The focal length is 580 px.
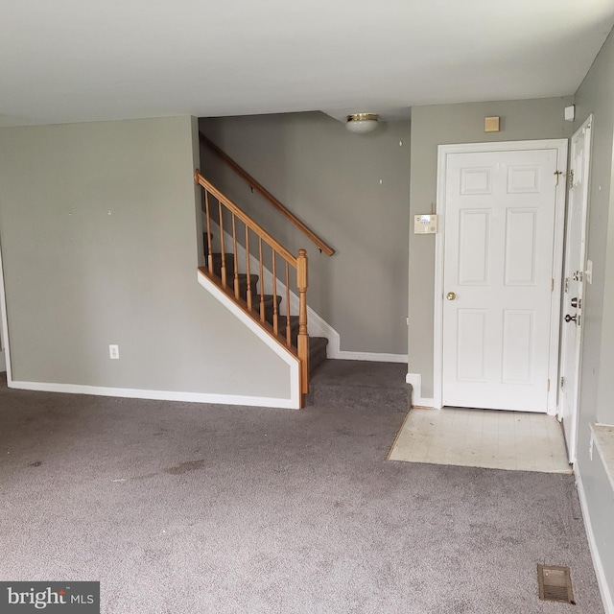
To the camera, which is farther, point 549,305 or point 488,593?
point 549,305

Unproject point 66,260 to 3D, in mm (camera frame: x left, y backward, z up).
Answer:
(1947, -4664, 377)

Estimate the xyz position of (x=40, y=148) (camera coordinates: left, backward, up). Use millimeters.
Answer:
(2107, -4555, 1256)

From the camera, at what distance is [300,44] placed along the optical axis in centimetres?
258

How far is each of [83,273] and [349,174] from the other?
2347mm

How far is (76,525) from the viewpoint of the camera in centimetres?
266

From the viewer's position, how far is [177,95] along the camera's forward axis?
11.7 ft

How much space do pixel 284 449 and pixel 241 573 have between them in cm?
126

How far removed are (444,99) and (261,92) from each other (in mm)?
1199

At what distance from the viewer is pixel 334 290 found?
511cm

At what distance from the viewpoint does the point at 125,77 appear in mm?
3107

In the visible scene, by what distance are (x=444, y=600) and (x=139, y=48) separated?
262 centimetres

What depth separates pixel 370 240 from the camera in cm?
495

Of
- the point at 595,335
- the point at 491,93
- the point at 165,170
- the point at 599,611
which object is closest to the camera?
the point at 599,611

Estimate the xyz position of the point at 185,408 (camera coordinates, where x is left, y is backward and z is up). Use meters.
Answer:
(0.92, -4.37, -0.77)

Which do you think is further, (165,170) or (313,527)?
(165,170)

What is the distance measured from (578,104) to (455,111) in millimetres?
782

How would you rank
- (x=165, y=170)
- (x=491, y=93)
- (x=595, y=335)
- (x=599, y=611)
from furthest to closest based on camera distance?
(x=165, y=170), (x=491, y=93), (x=595, y=335), (x=599, y=611)

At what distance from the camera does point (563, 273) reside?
384 centimetres

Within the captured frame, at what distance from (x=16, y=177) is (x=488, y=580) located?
4422 mm

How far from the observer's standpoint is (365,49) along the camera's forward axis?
267cm

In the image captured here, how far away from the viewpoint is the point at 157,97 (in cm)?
362

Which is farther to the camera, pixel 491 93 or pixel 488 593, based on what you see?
pixel 491 93
